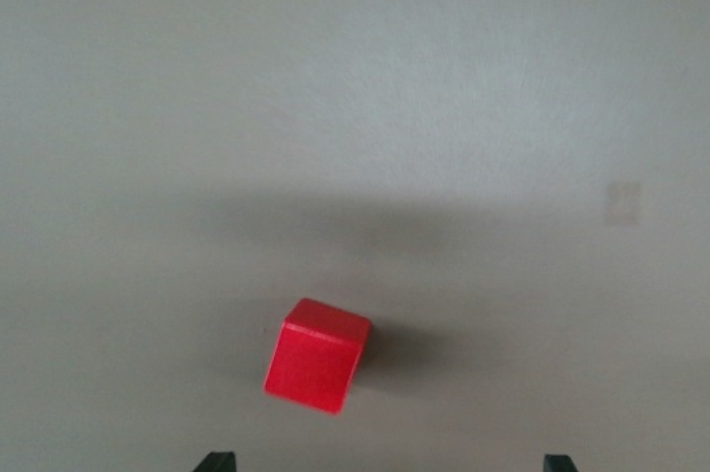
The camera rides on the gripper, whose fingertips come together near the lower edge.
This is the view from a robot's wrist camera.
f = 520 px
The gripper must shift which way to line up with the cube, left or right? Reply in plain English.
Relative to my fingers, the cube is on my left.

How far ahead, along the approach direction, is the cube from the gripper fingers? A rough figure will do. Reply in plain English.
Counting only the direction the gripper points, the cube is ahead of the jaw tips by 15 centimetres.

